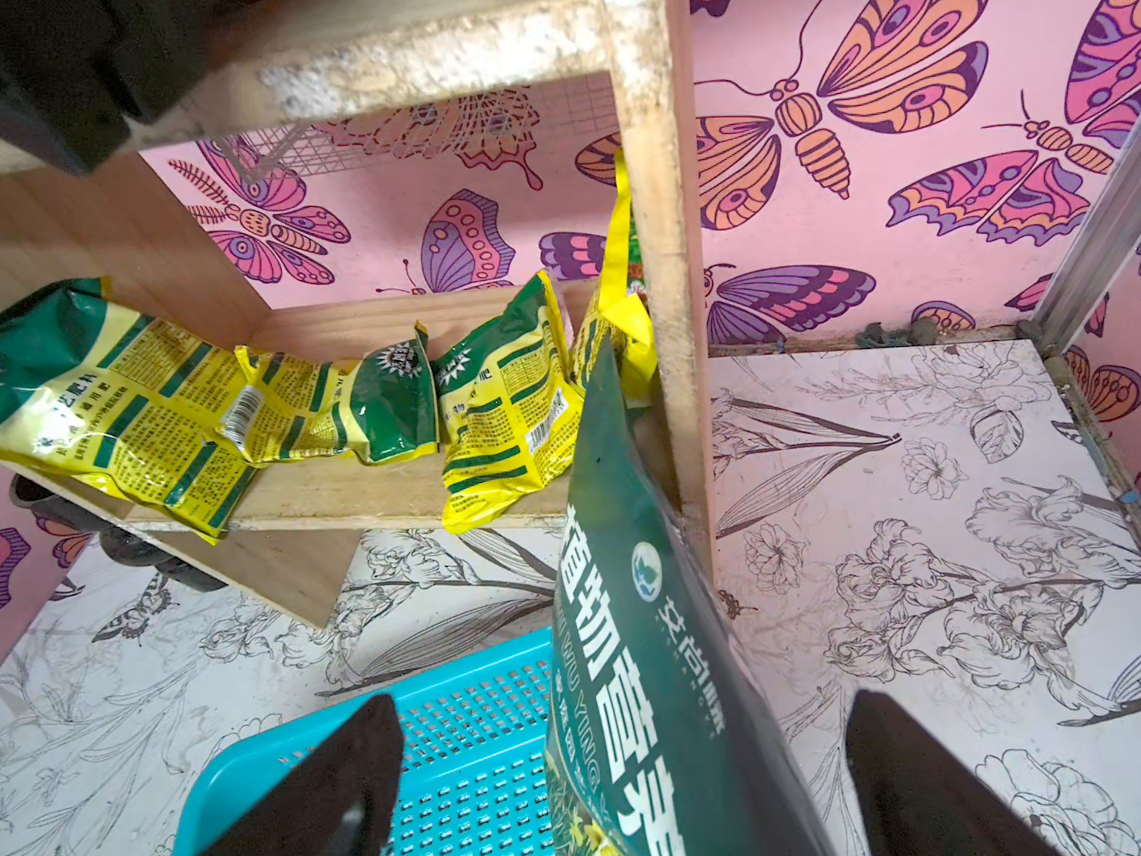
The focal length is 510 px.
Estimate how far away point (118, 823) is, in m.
0.438
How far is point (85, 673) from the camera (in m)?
0.525
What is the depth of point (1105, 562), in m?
0.422
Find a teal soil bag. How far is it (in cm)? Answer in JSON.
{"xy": [683, 810], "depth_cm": 14.9}
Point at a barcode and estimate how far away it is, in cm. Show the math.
Pixel: (537, 437)
Edges: (529, 449), (564, 396)
Size in the image = sqrt((564 - 529)^2 + (449 - 396)^2) = 64 px
Actual size ≈ 3.6 cm
Depth = focal length * actual size / size in the image = 510 * 3.6 / 64 = 28.7 cm
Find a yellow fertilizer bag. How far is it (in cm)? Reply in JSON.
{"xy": [83, 390], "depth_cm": 28.1}
